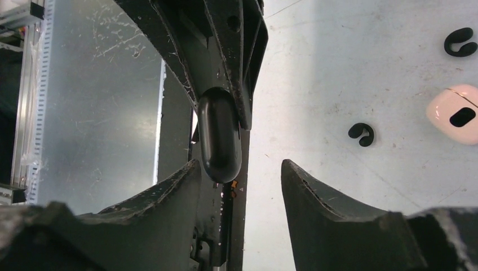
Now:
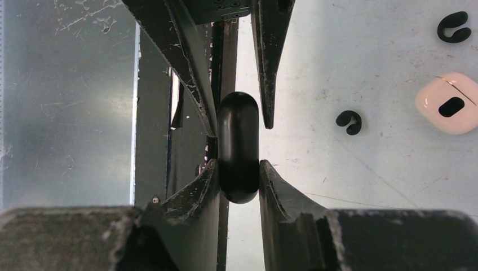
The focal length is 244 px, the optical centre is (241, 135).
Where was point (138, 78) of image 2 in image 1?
[163, 97]
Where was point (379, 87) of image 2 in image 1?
[389, 100]
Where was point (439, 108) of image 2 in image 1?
[450, 119]
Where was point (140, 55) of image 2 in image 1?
[165, 76]
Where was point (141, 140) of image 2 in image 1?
[163, 153]
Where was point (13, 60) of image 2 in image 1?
[56, 83]
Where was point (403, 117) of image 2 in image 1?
[415, 128]
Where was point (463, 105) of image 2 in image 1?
[474, 115]
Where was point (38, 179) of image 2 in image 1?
[69, 190]
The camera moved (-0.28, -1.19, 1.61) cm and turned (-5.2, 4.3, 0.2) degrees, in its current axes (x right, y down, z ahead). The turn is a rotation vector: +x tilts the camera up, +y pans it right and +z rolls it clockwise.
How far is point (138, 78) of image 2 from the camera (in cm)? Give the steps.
Match in image 1: (163, 97)
Lens distortion: small
With the camera's turn undone = (163, 97) rotated by (5.2, -4.3, -0.2) degrees = (140, 73)
Shift in y = 73 - 78 = -5 px, too small to triangulate
Estimated depth ≈ 35.6 cm
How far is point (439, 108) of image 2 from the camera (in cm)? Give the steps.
Match in image 1: (450, 119)
Lens distortion: small
With the camera's turn undone = (450, 119) rotated by (5.2, -4.3, -0.2) degrees = (422, 97)
Shift in x = 422 - 439 = -17 px
Pixels from centre = 422 - 241 = 181 px
Depth = (focal length * move right - pixels from centre * move ahead) / shift = (244 * (-0.28) - 181 * 1.61) / (-17) = (-68.32 - 291.41) / (-17) = -359.73 / (-17) = 21.2 cm
